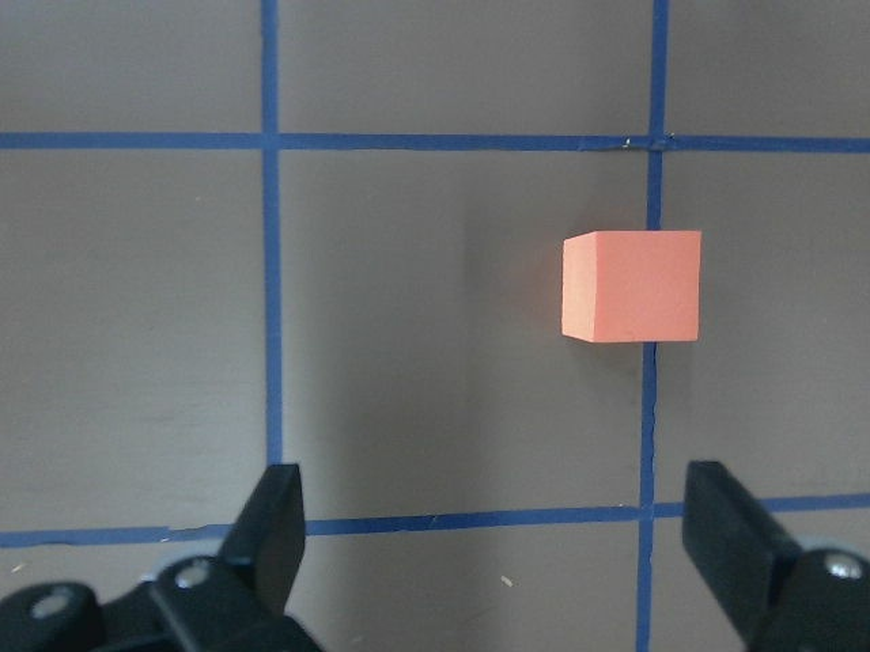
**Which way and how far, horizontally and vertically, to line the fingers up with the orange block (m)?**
right 0.084 and up 0.022

